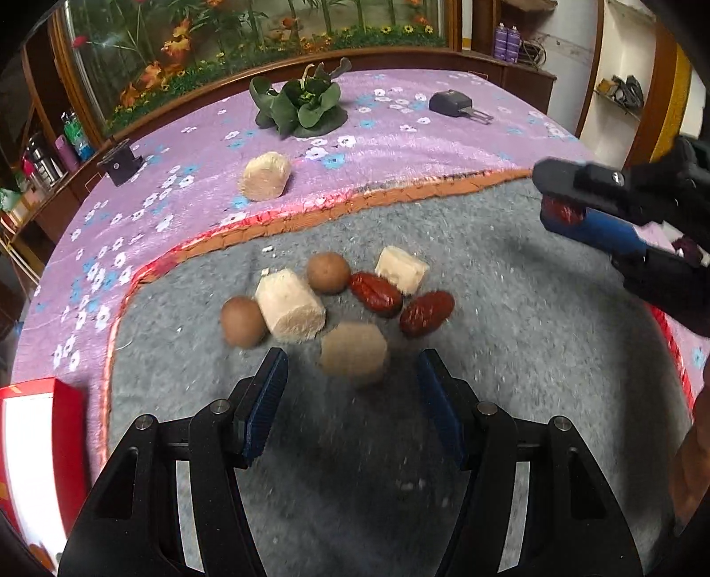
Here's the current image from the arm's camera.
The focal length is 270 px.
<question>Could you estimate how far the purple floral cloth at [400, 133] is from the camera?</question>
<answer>10 in</answer>
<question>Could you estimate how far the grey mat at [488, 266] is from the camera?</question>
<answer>6 in</answer>
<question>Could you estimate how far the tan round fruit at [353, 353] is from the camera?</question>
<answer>4 in</answer>
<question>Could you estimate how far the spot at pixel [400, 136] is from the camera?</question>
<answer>10 in</answer>
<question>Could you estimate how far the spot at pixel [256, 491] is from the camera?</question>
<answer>4 in</answer>
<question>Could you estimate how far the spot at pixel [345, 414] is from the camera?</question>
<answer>5 in</answer>
